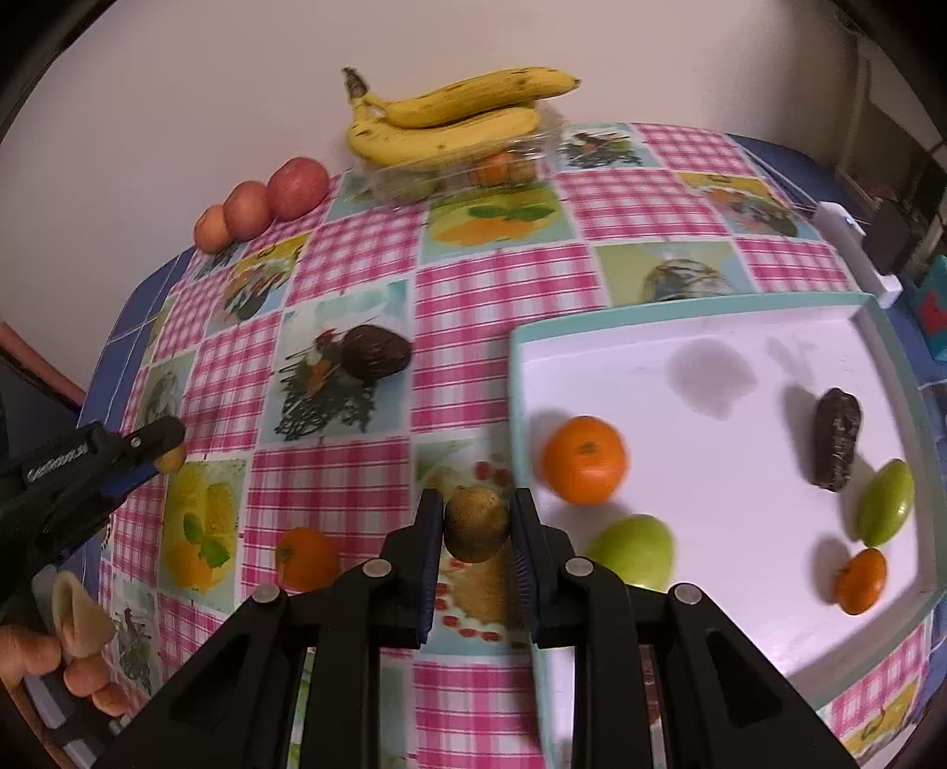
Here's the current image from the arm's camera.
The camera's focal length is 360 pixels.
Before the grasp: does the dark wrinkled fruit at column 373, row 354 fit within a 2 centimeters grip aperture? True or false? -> false
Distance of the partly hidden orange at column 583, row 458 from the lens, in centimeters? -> 13.9 centimeters
